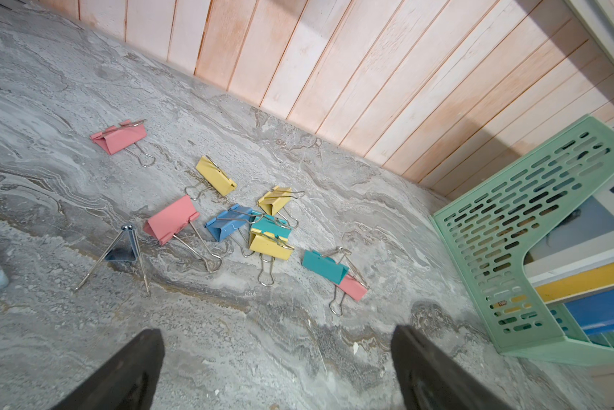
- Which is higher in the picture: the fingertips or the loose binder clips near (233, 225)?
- the loose binder clips near (233, 225)
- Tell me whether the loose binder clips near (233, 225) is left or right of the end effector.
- left
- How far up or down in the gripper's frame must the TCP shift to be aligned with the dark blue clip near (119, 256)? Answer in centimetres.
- down by 4.3 cm
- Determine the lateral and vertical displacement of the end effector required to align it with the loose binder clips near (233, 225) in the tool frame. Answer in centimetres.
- left by 4.9 cm, then down by 5.9 cm
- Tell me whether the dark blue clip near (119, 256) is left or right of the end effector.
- left
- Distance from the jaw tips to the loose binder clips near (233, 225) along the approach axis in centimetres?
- 16.4 cm
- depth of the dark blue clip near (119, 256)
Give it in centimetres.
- 20.0 cm
